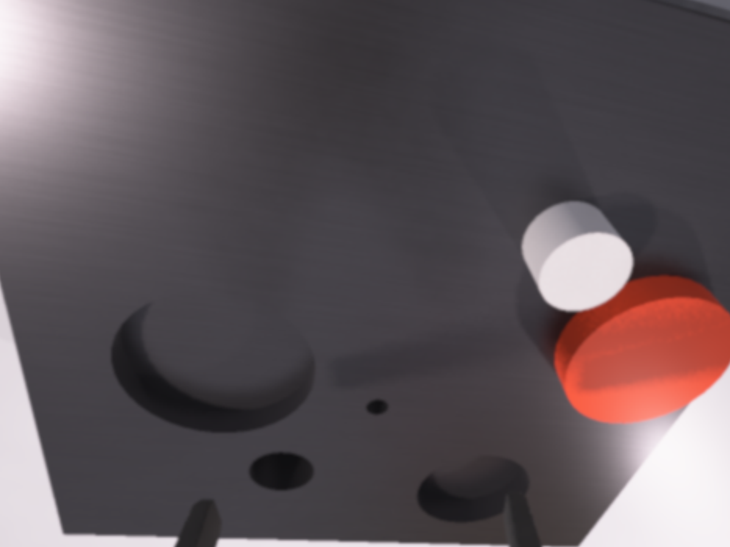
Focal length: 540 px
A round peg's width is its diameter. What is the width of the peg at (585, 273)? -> 1.8 cm
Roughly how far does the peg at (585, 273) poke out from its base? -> 1.2 cm
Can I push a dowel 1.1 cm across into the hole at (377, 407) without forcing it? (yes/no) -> no
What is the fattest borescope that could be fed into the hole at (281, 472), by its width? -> 1.8 cm
